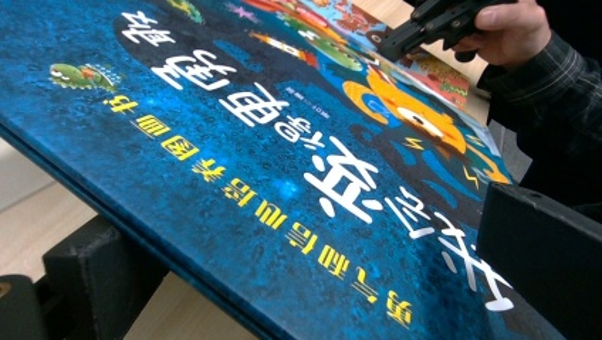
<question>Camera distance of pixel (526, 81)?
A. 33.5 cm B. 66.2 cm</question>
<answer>A</answer>
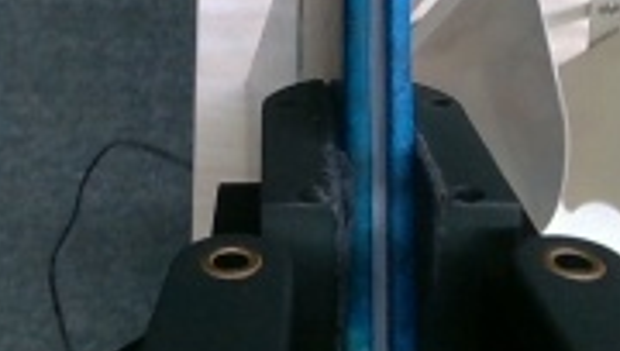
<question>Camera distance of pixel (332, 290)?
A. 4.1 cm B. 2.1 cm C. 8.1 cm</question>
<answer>C</answer>
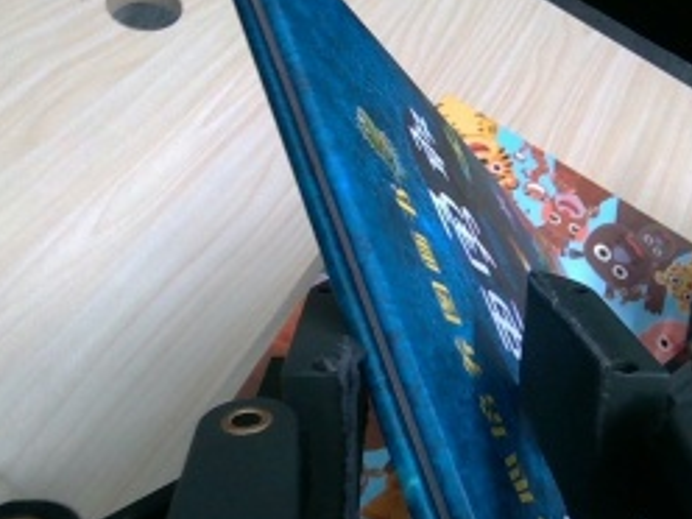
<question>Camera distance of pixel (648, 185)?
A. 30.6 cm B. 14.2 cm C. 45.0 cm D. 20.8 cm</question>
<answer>C</answer>
